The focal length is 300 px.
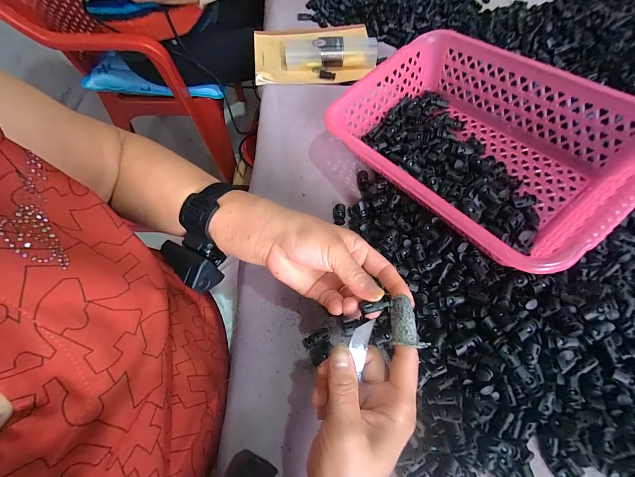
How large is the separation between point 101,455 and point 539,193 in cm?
45.3

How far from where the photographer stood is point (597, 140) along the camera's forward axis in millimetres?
327

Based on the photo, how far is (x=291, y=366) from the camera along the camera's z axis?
12.44 inches

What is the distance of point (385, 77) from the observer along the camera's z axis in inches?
15.82

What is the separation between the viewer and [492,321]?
0.30 meters

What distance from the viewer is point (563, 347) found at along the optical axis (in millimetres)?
282

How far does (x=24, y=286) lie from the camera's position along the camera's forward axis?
0.515ft

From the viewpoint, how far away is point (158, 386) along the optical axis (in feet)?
0.66

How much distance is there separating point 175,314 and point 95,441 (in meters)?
0.14

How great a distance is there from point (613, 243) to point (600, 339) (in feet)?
0.36

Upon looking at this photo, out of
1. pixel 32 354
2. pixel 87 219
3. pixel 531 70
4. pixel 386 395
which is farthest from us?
pixel 531 70

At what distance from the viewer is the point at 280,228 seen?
26.0 centimetres

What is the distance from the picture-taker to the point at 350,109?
1.289ft

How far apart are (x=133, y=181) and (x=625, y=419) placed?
50.5 cm

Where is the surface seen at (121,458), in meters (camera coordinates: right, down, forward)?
(-0.116, 0.129, 0.175)

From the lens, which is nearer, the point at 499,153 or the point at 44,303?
the point at 44,303

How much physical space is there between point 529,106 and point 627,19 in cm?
26.0

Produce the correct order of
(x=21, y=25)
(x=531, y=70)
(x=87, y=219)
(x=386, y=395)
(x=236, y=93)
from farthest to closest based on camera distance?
(x=236, y=93), (x=21, y=25), (x=531, y=70), (x=386, y=395), (x=87, y=219)

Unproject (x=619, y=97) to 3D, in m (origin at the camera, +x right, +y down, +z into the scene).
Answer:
(0.298, -0.138, 0.294)

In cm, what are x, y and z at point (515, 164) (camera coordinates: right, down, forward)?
(24.6, -9.2, 37.0)

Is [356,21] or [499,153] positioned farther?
[356,21]

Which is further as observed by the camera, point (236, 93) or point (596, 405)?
point (236, 93)

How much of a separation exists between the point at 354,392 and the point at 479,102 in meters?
0.40
